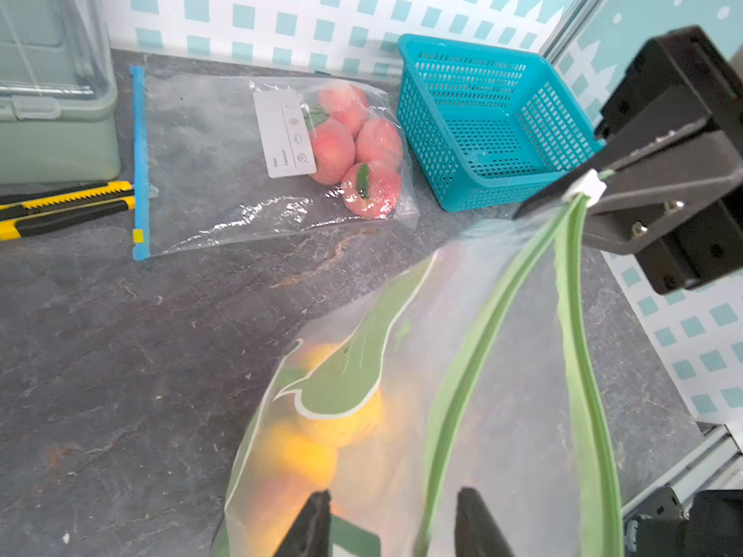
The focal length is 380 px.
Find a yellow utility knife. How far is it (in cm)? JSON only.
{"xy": [4, 218], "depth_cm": 33.0}
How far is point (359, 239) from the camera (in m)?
0.50
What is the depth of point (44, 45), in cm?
26.6
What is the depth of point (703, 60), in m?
0.16
